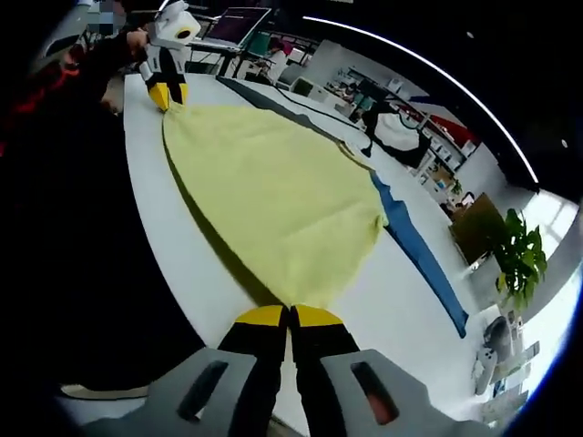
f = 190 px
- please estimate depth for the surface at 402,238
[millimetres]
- 287 millimeters
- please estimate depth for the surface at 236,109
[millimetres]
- 316 millimeters
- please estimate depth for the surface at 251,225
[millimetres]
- 161 millimeters
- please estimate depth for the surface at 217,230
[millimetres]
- 142 millimeters
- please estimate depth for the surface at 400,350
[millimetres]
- 139 millimeters
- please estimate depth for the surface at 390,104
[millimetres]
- 4018 millimeters
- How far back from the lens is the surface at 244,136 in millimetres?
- 259 millimeters
